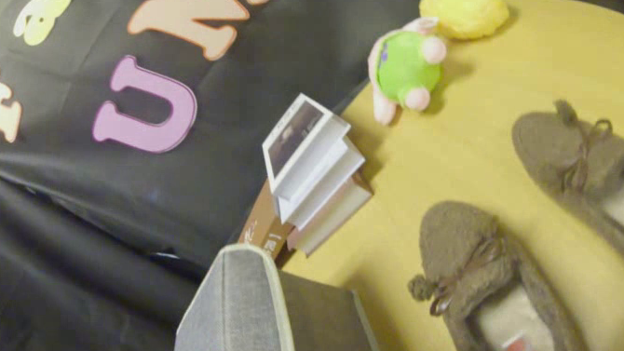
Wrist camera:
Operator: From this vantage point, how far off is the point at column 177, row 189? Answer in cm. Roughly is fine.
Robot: 90 centimetres.
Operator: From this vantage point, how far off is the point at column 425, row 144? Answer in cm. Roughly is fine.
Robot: 42 centimetres.
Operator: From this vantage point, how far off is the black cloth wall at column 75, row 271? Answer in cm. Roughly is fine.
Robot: 69 centimetres.
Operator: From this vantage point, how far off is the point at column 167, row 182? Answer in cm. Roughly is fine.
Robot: 89 centimetres.
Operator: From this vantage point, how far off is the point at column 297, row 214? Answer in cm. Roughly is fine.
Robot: 49 centimetres.
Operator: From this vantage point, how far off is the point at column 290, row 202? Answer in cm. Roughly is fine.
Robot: 49 centimetres.
